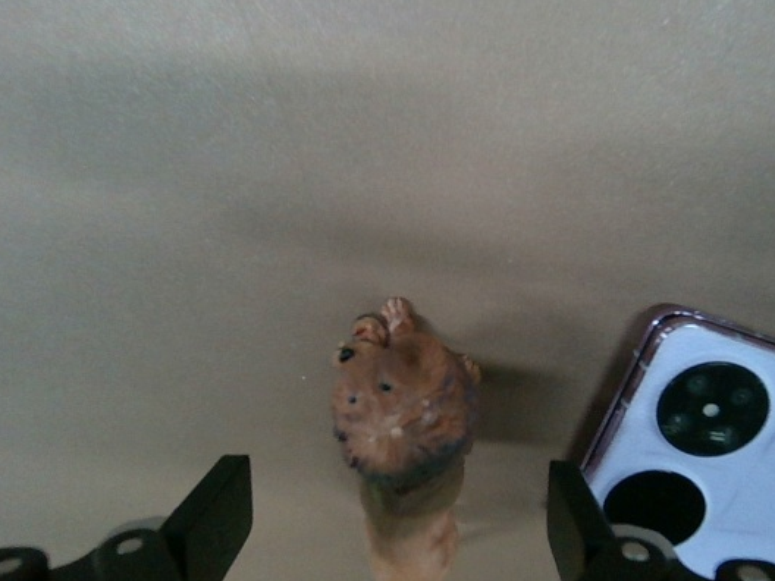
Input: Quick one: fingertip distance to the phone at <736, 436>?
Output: 3.9in.
